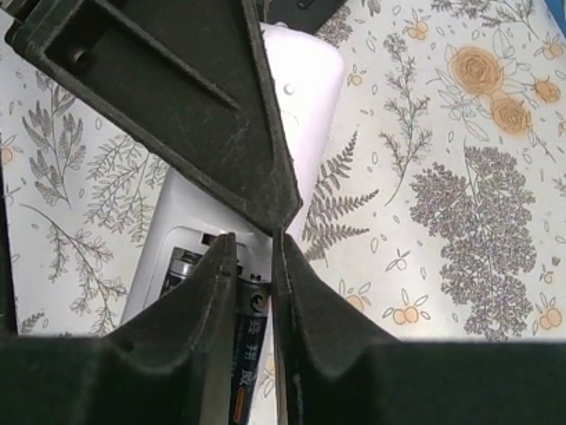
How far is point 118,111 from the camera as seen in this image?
0.464 feet

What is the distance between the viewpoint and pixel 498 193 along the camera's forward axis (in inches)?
14.83

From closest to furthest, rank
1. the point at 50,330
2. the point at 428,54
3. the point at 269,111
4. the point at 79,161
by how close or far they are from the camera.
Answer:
1. the point at 269,111
2. the point at 50,330
3. the point at 79,161
4. the point at 428,54

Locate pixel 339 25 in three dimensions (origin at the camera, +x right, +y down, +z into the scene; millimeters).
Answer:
(41, -137, 391)

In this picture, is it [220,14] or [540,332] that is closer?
[220,14]

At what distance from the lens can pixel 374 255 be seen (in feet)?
1.153

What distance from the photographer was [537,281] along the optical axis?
365 mm

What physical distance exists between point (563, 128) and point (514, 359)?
415 millimetres

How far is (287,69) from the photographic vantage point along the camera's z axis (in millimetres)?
159

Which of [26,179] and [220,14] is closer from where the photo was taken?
[220,14]

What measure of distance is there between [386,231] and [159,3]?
243mm

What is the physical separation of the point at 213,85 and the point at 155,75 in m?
0.017

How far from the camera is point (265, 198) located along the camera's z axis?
14.7 centimetres

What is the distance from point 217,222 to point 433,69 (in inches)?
11.45

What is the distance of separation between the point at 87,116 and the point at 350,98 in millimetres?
178

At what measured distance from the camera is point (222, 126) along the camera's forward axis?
0.484 ft

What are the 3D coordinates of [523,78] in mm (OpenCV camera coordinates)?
(179, -100, 404)

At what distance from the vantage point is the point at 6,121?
1.099 ft

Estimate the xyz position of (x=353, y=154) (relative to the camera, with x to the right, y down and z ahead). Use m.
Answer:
(0.047, -0.039, 0.367)

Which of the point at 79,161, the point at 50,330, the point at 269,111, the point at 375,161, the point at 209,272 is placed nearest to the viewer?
the point at 209,272

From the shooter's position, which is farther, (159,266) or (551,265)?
(551,265)

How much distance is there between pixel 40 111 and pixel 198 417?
32.4 cm

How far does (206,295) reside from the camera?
0.100 m
